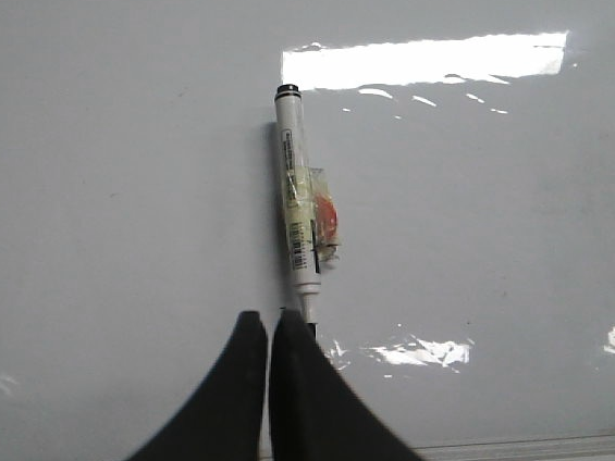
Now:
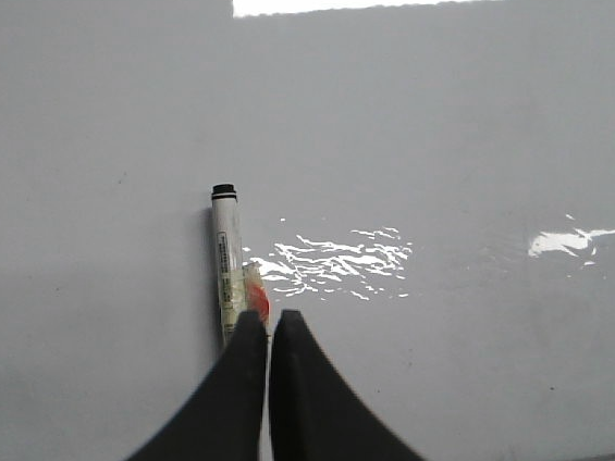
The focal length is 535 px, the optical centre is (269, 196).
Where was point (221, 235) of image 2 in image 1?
[285, 132]
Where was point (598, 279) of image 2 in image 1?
out of view
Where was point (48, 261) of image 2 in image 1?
[103, 164]
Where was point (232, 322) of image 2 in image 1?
[298, 222]
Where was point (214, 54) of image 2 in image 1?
out of view
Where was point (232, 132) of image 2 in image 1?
[297, 48]
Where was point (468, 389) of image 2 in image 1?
[580, 326]
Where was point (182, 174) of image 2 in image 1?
[245, 86]
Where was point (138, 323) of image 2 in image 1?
[194, 231]
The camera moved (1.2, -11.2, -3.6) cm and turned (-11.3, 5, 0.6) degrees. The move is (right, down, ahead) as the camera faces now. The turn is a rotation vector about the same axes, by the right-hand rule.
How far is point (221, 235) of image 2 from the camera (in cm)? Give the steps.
Match in image 1: (285, 132)
Lens distortion: small
Without the rotation = (285, 132) rotated by (11.3, -5, -0.6) degrees = (237, 21)
Shift in y = 21 - 235 = -214 px
Pixels from centre = 21 - 196 = -175 px
Depth = (focal length × move down - pixels from centre × move ahead) / shift = (535 × (-11.2) - (-175) × (-3.6)) / (-214) = (-5992 - 630) / (-214) = -6622 / (-214) = 30.9 cm
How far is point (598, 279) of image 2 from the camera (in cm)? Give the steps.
Match in image 1: out of view, so can't triangulate
Depth ≈ 35.7 cm
